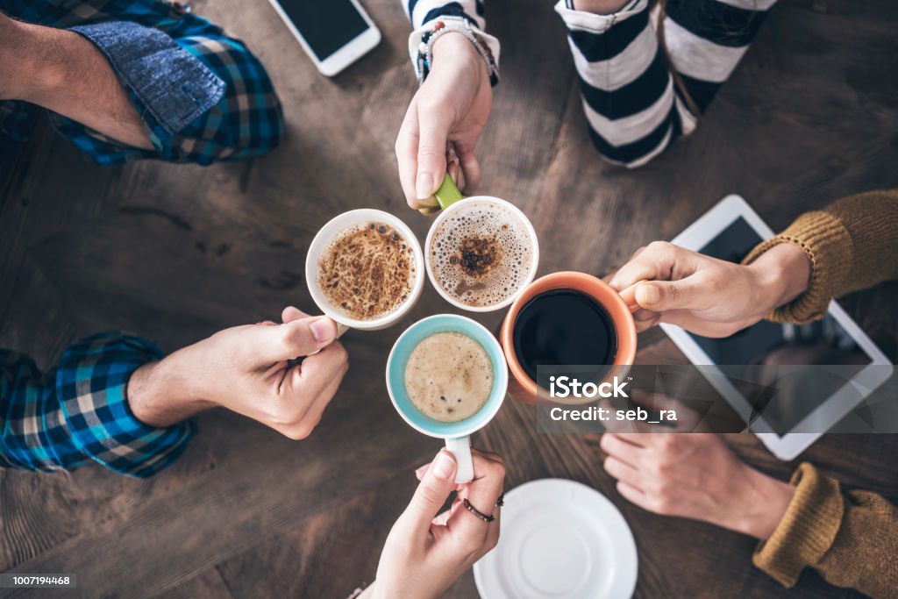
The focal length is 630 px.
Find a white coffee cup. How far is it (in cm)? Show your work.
Location: (465, 203)
Endpoints: (444, 179), (514, 299)
Size in the image = √((514 − 444)² + (299 − 179)²) = 139 px
True size ≈ 10.4 cm
Distance from the camera = focal length × true size / size in the image = 630 × 10.4 / 139 = 47.1 cm
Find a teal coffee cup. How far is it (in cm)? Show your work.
Location: (435, 425)
Endpoints: (433, 316), (466, 481)
Size in the image = √((466 − 433)² + (481 − 316)²) = 168 px
True size ≈ 12.9 cm
Distance from the camera = focal length × true size / size in the image = 630 × 12.9 / 168 = 48.4 cm
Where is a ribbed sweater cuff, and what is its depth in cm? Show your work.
Location: (802, 527)
Endpoints: (775, 579), (828, 479)
Size in the image = √((828 − 775)² + (579 − 479)²) = 113 px
True size ≈ 10.1 cm
Distance from the camera = focal length × true size / size in the image = 630 × 10.1 / 113 = 56.3 cm
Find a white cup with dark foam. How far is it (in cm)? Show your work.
Location: (480, 250)
Endpoints: (445, 176), (505, 305)
Size in the image = √((505 − 445)² + (305 − 176)²) = 142 px
True size ≈ 11.1 cm
Distance from the camera = focal length × true size / size in the image = 630 × 11.1 / 142 = 49.2 cm
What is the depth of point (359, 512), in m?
0.609
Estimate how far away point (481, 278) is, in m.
0.496
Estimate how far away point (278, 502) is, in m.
0.613
